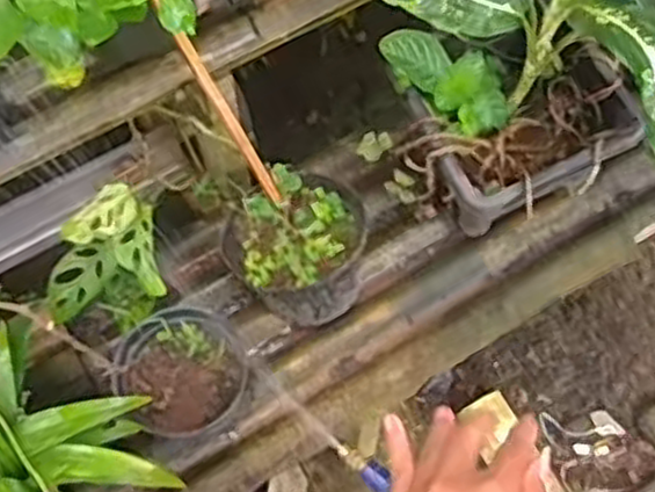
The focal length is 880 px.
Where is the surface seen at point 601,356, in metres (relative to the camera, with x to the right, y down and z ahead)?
(0.509, 0.206, 1.628)

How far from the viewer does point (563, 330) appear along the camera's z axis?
1.669m

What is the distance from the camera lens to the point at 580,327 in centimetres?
166.5

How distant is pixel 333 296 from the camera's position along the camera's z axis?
1.057 meters

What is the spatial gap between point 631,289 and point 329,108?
717 millimetres

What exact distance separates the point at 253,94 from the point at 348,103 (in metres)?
0.218

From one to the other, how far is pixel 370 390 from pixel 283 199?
0.263 metres

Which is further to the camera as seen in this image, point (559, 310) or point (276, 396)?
point (559, 310)

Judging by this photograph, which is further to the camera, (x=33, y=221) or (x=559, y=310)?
(x=559, y=310)

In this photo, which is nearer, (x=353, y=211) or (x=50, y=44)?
(x=50, y=44)

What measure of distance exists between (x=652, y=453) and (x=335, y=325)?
73.5 cm

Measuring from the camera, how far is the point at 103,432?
2.928ft

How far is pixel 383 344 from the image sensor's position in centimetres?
112.1

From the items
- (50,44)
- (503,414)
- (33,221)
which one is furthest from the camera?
(503,414)

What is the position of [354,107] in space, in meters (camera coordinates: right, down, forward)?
(0.058, -0.300, 1.911)

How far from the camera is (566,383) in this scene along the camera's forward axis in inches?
63.72

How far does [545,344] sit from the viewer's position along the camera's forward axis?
5.460ft

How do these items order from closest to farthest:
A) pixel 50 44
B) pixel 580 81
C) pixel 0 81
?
1. pixel 50 44
2. pixel 0 81
3. pixel 580 81

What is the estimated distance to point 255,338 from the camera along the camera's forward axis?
1.147 meters

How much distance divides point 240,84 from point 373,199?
26.32 inches

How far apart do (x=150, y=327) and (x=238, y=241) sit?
0.493 feet

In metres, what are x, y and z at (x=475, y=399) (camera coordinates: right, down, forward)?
(0.273, 0.283, 1.619)

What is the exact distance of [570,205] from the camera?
1195mm
